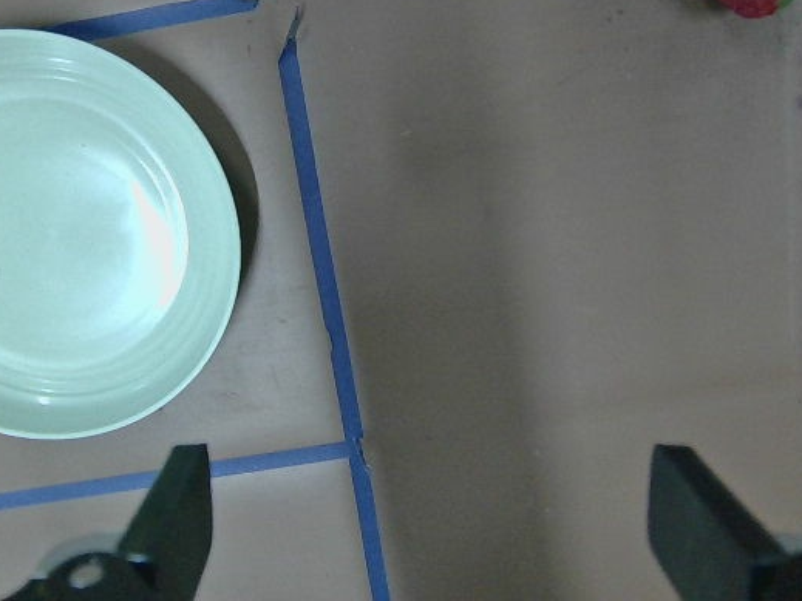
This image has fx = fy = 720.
### Using the camera on my hand, how far up or down is the plate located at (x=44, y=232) from where I point?
3 centimeters up

### Left or right: where is the plate relative to the jaws?
Left

### how far forward must the claw go to be level with the plate
20 centimeters

